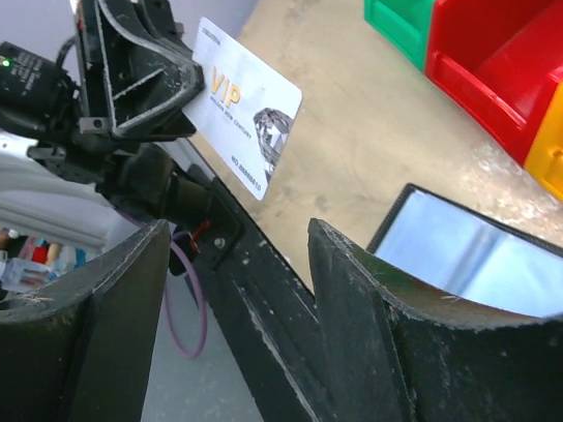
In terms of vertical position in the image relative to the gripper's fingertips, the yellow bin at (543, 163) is further up.
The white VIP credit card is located 5.6 cm from the end effector's fingertips.
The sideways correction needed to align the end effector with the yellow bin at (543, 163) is 17.6 cm to the right.
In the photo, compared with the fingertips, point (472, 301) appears lower.
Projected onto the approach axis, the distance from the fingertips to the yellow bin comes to 7.4 cm.
